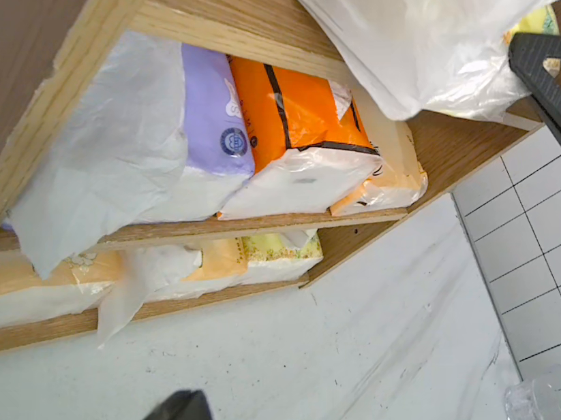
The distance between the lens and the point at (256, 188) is 11 in.
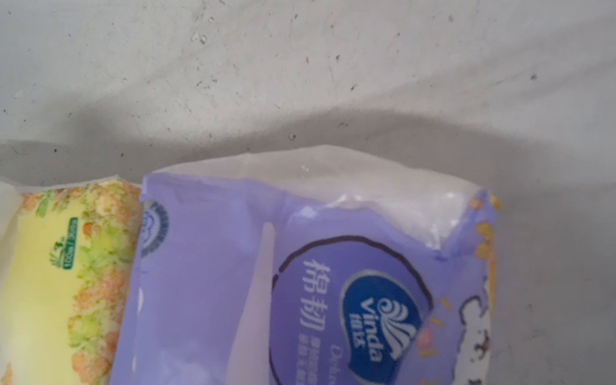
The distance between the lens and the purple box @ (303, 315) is 4 in.
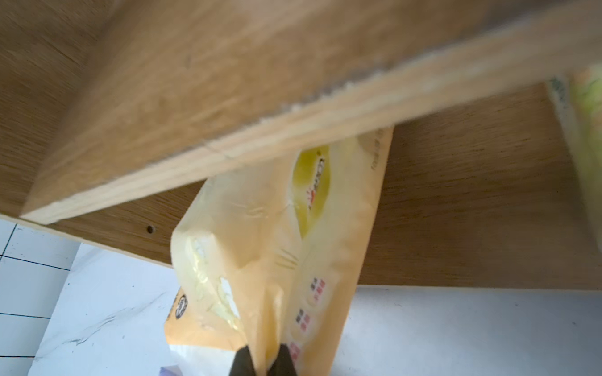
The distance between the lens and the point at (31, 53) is 6 in.
